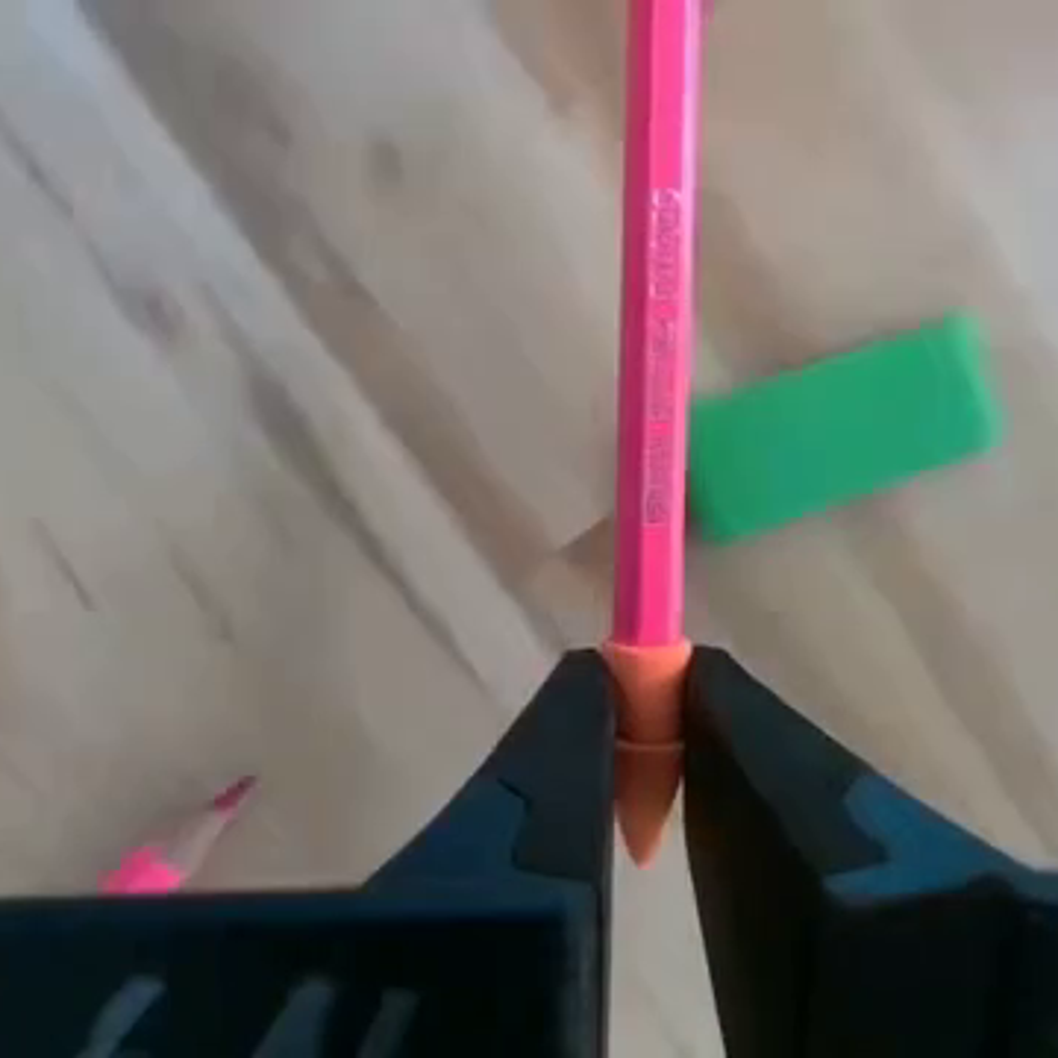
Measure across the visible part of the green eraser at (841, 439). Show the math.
Real size ≈ 1.9 cm
Endpoints: (817, 366), (860, 494)
Size in pixels = sqrt((860 - 817)^2 + (494 - 366)^2) = 135 px
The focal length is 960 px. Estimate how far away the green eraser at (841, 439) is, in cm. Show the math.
Depth = focal length * real size / size in pixels = 960 * 1.9 / 135 = 13.5 cm
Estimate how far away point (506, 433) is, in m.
0.135
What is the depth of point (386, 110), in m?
0.130
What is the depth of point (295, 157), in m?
0.129
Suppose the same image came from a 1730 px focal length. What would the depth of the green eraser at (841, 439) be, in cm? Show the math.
Depth = focal length * real size / size in pixels = 1730 * 1.9 / 135 = 24.3 cm
